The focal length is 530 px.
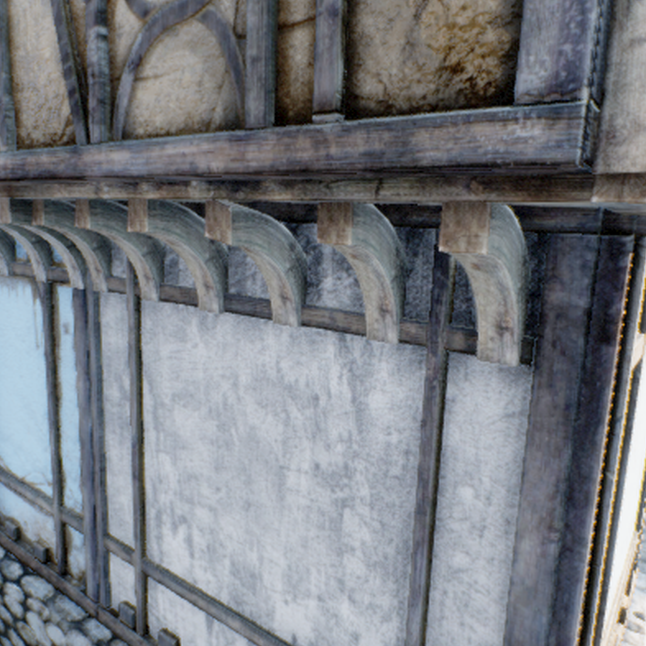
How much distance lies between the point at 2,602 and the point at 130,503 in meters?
2.00

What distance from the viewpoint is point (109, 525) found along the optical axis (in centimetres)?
373

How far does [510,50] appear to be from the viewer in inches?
47.5

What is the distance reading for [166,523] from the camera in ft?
10.9

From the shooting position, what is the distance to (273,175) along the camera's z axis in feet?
5.51

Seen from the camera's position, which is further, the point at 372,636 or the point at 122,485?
the point at 122,485

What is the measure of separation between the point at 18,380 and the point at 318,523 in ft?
9.81

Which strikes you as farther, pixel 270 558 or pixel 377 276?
pixel 270 558

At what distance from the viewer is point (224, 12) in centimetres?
174

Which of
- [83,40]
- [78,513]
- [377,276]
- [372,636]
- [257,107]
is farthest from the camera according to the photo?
[78,513]

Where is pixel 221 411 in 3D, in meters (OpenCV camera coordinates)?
(-0.54, 0.48, 2.88)

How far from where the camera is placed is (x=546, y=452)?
5.87ft

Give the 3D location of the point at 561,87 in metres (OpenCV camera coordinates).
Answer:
(0.52, -0.51, 1.11)

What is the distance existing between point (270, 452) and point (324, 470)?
0.35 m

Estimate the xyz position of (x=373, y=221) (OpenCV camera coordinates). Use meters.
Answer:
(0.19, -0.36, 1.85)

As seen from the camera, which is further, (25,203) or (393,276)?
(25,203)

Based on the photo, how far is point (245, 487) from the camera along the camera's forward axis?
9.28 feet

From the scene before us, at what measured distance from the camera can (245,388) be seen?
2.74 m

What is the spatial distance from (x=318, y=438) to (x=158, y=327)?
1.25 meters

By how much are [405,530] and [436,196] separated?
146cm

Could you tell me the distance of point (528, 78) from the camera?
45.3 inches

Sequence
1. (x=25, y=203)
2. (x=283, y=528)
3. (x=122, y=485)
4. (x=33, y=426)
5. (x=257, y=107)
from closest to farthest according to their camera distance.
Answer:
(x=257, y=107)
(x=283, y=528)
(x=25, y=203)
(x=122, y=485)
(x=33, y=426)

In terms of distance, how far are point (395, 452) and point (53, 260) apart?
283 centimetres
